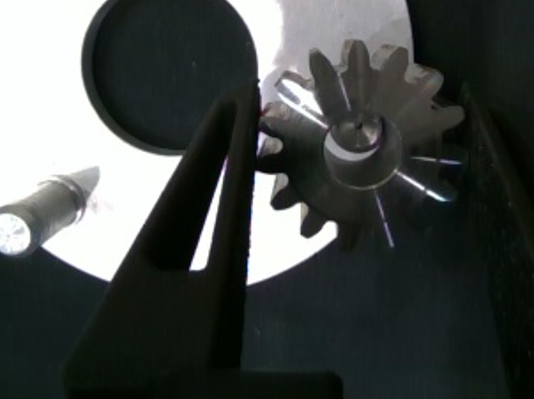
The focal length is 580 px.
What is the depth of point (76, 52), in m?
0.160
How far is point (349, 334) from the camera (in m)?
0.183
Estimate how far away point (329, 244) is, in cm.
17.7
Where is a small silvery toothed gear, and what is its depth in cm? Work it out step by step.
Position in the image: (358, 120)
Opposite edges: (356, 243), (364, 45)
Span in the image = sqrt((364 - 356)**2 + (243 - 45)**2) = 198 px
Actual span ~ 4.2 cm
Depth = focal length * actual span / span in the image = 580 * 4.2 / 198 = 12.3 cm
